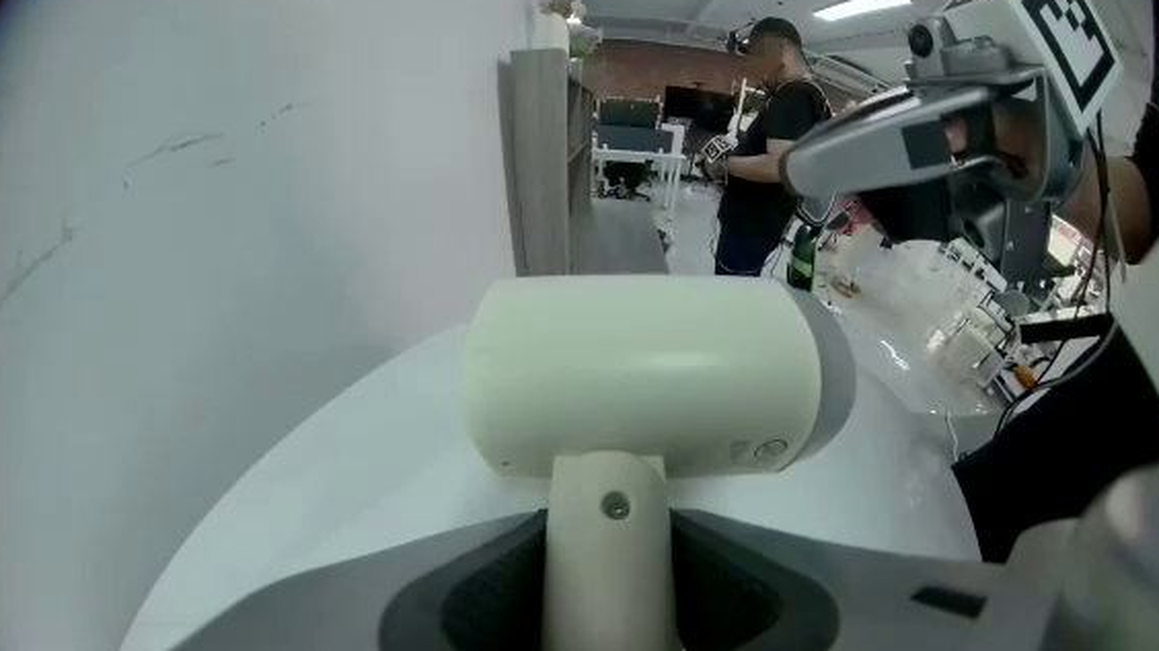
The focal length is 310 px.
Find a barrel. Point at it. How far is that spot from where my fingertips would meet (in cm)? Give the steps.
Where the fingertips would meet: at (619, 503), depth ≈ 11.0 cm
Barrel: at (650, 378), depth ≈ 8.3 cm
Ahead = object depth - fingertip depth = 8.3 - 11.0 = -2.7 cm
Right of the fingertips ≈ 0.6 cm
Down from the fingertips ≈ -4.9 cm
Total distance = sqrt(ahead^2 + right^2 + down^2) = sqrt((-2.7)^2 + 0.6^2 + (-4.9)^2) = 5.6 cm
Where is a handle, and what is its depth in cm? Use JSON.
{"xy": [611, 639], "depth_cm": 6.3}
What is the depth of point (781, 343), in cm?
8.6
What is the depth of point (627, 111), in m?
2.584
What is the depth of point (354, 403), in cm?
16.5
